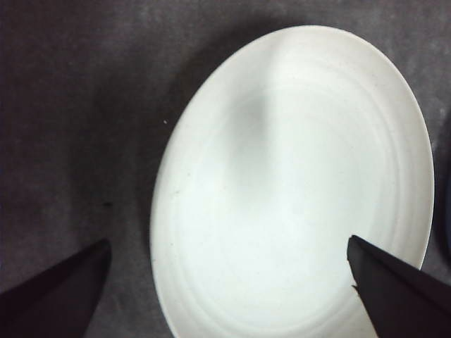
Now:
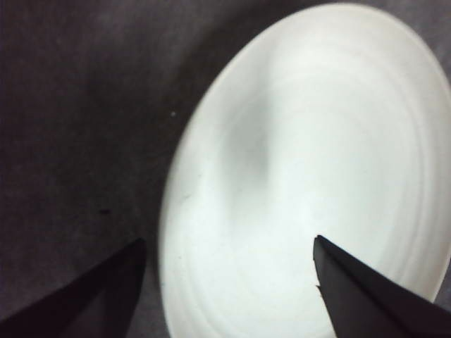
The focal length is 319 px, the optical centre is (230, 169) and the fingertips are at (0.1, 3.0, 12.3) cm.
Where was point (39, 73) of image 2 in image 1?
[54, 90]
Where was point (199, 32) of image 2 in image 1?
[187, 53]
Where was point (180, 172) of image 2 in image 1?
[171, 171]
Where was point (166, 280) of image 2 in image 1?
[159, 265]
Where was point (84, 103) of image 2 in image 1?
[91, 114]
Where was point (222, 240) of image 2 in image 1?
[209, 231]
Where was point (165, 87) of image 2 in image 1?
[158, 100]
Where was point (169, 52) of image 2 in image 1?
[162, 70]
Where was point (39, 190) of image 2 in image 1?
[53, 185]
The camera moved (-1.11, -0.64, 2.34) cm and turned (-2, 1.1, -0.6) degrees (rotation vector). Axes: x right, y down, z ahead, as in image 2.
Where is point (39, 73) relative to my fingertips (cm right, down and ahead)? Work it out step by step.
Same point in image 1: (54, 90)
Lens distortion: small
Corrected for the turn = (54, 90) rotated by (2, -1.1, 0.6) degrees = (45, 75)
Shift in x = 45 - 39 = 6 px, too small to triangulate
Depth by eye: about 11.1 cm
Right of the camera = (x - centre x) * depth / focal length = (39 - 230) * 11.1 / 319 = -6.6 cm
Down from the camera = (y - centre y) * depth / focal length = (73 - 169) * 11.1 / 319 = -3.3 cm
Offset = (right, down, depth) - fingertips = (-6.6, -3.3, 11.1) - (0.1, 3.0, 12.3) = (-6.7, -6.3, -1.2) cm
Between the fingers? no
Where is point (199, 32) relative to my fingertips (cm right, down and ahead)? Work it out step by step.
Same point in image 1: (187, 53)
Lens distortion: small
Corrected for the turn = (187, 53) rotated by (2, -1.1, 0.6) degrees = (181, 39)
Shift in x = 181 - 199 = -18 px
Pixels from centre = 181 - 230 = -49 px
Depth = (focal length * move right - pixels from centre * move ahead) / shift = (319 * (-1.11) - (-49) * 2.34) / (-18) = (-354.09 - (-114.66)) / (-18) = -239.43 / (-18) = 13.3 cm
Right of the camera = (x - centre x) * depth / focal length = (199 - 230) * 13.3 / 319 = -1.3 cm
Down from the camera = (y - centre y) * depth / focal length = (32 - 169) * 13.3 / 319 = -5.7 cm
Offset = (right, down, depth) - fingertips = (-1.3, -5.7, 13.3) - (0.1, 3.0, 12.3) = (-1.4, -8.7, 1.0) cm
Between the fingers? no
